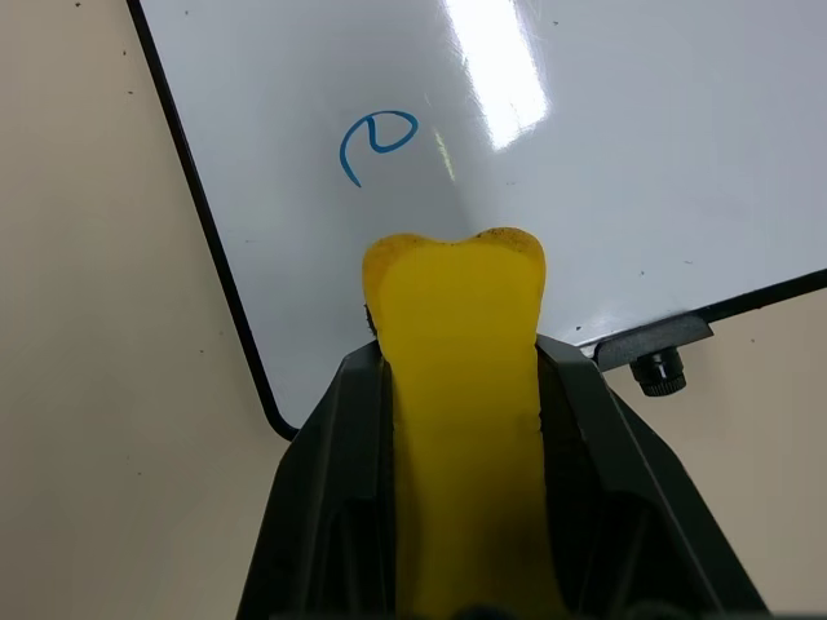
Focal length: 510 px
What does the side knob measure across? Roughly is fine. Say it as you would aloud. fourteen millimetres
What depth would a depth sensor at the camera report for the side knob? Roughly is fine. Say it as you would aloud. one hundred fifty-five millimetres
